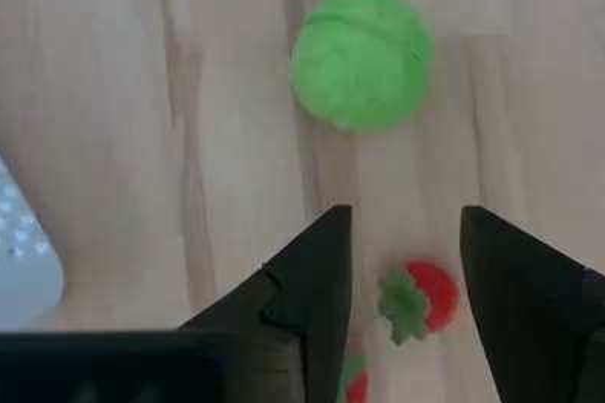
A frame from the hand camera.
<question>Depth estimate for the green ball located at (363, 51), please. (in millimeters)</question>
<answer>About 160 millimeters</answer>
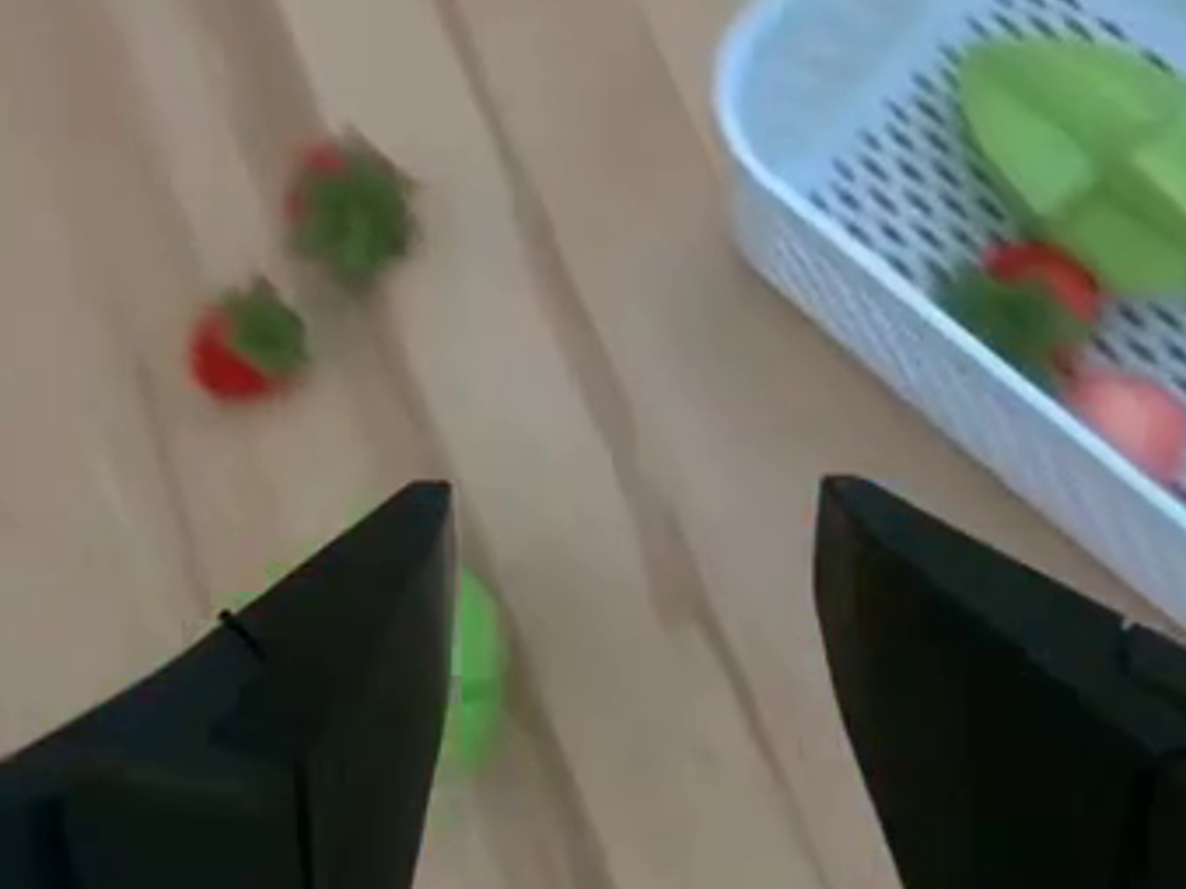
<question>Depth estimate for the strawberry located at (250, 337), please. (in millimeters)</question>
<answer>About 287 millimeters</answer>
